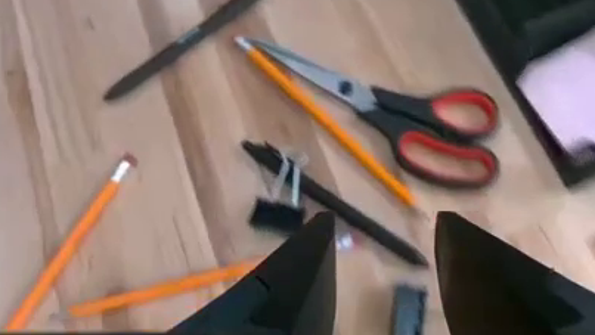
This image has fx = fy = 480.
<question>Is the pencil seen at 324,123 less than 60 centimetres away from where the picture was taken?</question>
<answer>yes</answer>
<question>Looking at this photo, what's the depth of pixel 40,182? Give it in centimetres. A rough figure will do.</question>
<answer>33 centimetres</answer>
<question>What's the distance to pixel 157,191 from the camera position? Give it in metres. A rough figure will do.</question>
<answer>0.32 metres</answer>
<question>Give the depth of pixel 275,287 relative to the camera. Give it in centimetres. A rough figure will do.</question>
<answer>7 centimetres</answer>
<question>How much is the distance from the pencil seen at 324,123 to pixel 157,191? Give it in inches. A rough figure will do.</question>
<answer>5 inches</answer>
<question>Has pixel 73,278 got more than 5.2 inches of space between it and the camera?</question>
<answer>yes</answer>
